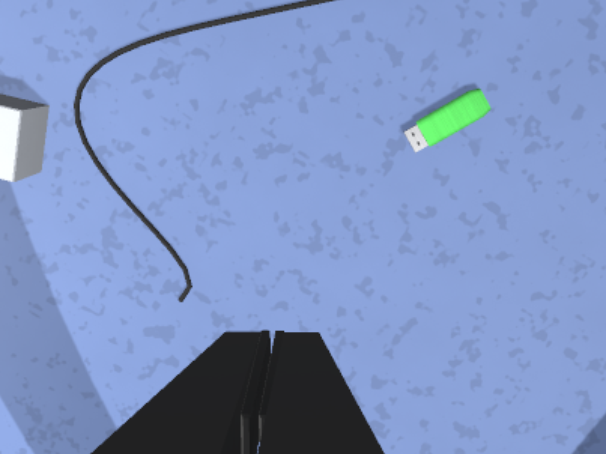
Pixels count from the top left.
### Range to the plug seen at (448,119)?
15.7 inches.

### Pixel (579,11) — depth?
15.2 inches.

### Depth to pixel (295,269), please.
17.4 inches.

